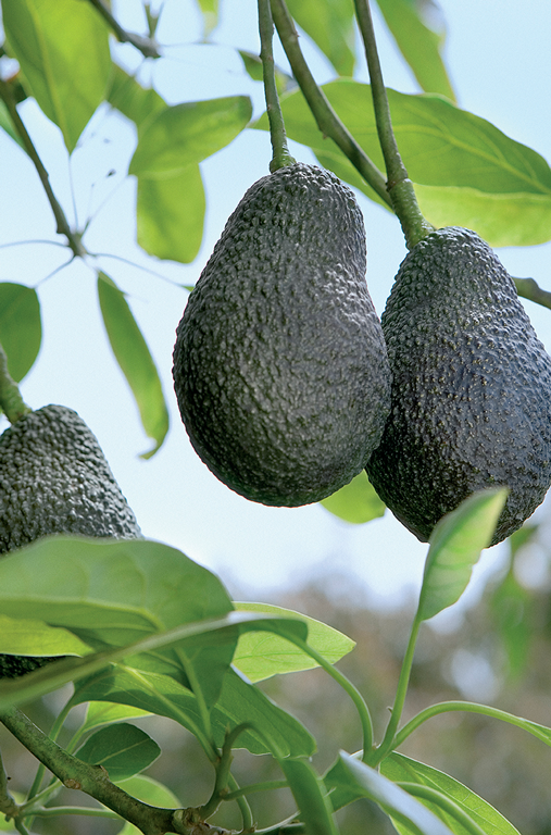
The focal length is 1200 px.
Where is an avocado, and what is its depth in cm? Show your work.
Location: (284, 346)
Edge pixels: (277, 502), (297, 163)
Apparent size = √((297 − 277)² + (502 − 163)²) = 340 px
Real size ≈ 10.4 cm
Distance = focal length × real size ÷ apparent size = 1200 × 10.4 ÷ 340 = 36.7 cm
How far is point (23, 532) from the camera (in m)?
0.41
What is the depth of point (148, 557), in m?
0.30
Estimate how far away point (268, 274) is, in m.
0.36
